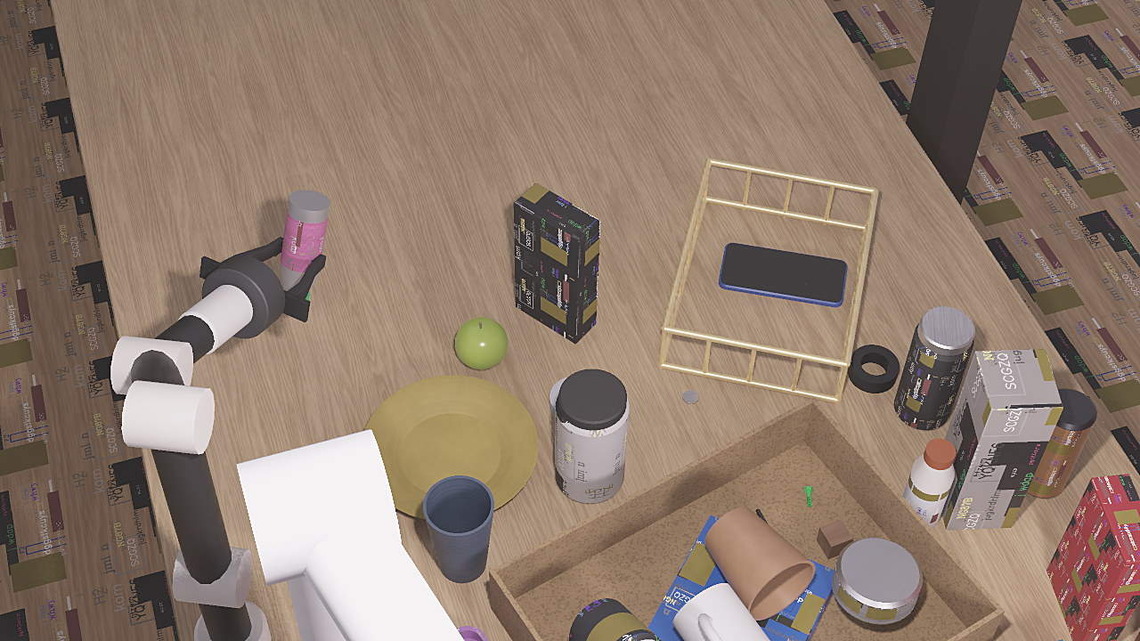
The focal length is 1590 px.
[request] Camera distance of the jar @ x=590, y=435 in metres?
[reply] 1.59 m
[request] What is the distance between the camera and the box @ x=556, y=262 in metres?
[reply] 1.74 m
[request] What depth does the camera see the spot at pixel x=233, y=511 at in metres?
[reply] 1.68 m
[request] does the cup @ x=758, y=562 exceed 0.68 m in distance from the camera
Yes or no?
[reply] yes
